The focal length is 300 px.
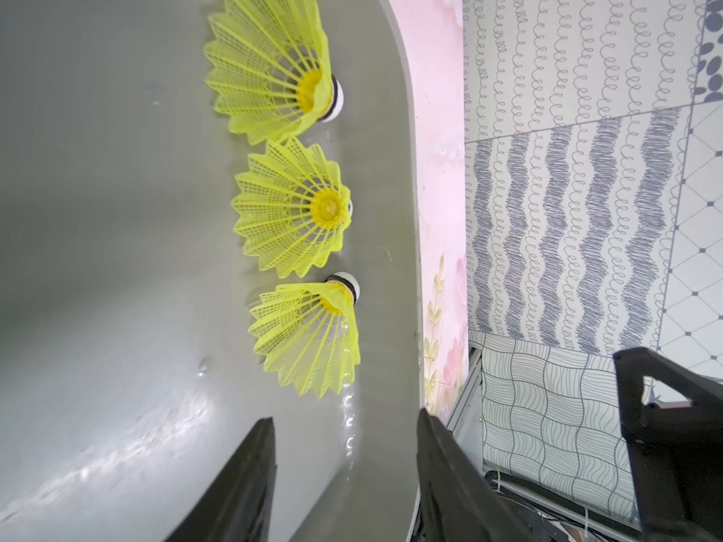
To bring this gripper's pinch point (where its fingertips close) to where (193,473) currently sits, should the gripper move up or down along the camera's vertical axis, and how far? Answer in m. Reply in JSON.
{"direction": "down", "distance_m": 0.047}

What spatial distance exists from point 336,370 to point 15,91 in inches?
6.56

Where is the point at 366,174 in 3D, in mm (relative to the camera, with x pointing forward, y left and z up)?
(210, -3, 63)

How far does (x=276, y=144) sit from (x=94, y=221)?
0.266ft

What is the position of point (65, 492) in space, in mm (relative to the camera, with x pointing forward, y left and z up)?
(109, 110, -77)

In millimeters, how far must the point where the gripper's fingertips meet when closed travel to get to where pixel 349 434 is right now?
180

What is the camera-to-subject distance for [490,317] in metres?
0.63

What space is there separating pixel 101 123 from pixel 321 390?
6.03 inches

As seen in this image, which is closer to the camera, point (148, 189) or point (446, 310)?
point (148, 189)

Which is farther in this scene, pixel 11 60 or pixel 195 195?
pixel 195 195

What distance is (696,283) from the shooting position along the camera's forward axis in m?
0.45

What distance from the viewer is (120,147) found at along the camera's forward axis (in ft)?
0.37

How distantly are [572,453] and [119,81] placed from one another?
815 millimetres

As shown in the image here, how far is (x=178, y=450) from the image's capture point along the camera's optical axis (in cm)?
14.3

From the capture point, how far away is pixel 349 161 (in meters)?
0.21

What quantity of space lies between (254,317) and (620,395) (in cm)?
22.1

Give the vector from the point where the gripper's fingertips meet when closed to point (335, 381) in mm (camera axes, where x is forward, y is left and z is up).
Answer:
(75, 11, -9)

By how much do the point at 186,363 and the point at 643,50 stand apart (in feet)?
2.00

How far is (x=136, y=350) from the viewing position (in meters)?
0.12

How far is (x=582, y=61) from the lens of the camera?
0.44 meters

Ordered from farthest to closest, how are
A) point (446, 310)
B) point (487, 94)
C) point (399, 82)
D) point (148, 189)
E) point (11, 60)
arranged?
point (487, 94) > point (446, 310) > point (399, 82) > point (148, 189) > point (11, 60)

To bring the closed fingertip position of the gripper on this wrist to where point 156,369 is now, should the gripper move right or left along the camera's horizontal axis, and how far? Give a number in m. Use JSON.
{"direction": "left", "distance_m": 0.087}

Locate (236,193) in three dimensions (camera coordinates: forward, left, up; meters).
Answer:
(0.156, 0.066, 0.038)

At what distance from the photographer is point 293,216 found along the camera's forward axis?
18.5 centimetres

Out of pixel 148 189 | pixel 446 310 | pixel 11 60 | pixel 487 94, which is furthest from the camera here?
pixel 487 94

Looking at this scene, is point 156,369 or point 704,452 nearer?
point 156,369

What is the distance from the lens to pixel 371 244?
0.22 meters
